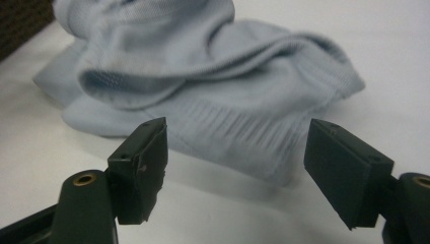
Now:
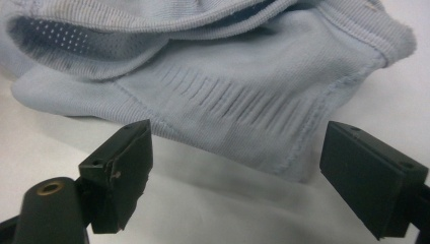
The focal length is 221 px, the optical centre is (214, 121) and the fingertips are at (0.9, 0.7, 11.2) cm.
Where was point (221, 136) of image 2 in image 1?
[224, 151]
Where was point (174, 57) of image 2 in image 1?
[189, 92]
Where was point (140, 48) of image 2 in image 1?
[164, 85]
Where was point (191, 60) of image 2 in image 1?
[202, 94]
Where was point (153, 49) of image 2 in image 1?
[174, 86]
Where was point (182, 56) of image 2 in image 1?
[195, 91]
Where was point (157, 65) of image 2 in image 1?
[176, 98]
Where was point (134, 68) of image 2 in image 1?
[159, 100]
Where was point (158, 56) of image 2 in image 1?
[177, 91]
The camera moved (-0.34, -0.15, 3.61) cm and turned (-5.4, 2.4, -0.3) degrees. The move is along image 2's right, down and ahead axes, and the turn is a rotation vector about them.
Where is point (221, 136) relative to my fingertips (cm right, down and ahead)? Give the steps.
In image 1: (224, 151)
Lens distortion: small
Corrected for the turn = (224, 151) rotated by (5.4, -2.4, 0.3) degrees = (215, 130)
Parallax in x = 215 - 221 = -6 px, too small to triangulate
Depth by eye ~ 11.2 cm
Right of the camera = (x - centre x) * depth / focal length = (221 - 214) * 11.2 / 221 = 0.4 cm
Down from the camera = (y - centre y) * depth / focal length = (136 - 121) * 11.2 / 221 = 0.8 cm
Offset = (right, down, depth) - fingertips = (0.4, 0.8, 11.2) - (0.9, 0.7, 11.2) = (-0.5, 0.1, 0.0) cm
Would the fingertips close on that exact spot? yes
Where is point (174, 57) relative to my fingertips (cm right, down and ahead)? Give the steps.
In image 1: (189, 92)
Lens distortion: small
Corrected for the turn = (189, 92) rotated by (5.4, -2.4, 0.3) degrees = (179, 70)
Parallax in y = 70 - 57 = 13 px
Pixels from centre = 70 - 121 = -51 px
Depth = (focal length * move down - pixels from centre * move ahead) / parallax = (221 * (-0.15) - (-51) * 3.61) / 13 = (-33.15 - (-184.11)) / 13 = 150.96 / 13 = 11.6 cm
Right of the camera = (x - centre x) * depth / focal length = (174 - 214) * 11.6 / 221 = -2.1 cm
Down from the camera = (y - centre y) * depth / focal length = (57 - 121) * 11.6 / 221 = -3.4 cm
Offset = (right, down, depth) - fingertips = (-2.1, -3.4, 11.6) - (0.9, 0.7, 11.2) = (-3.0, -4.1, 0.4) cm
Would the fingertips close on that exact spot? no
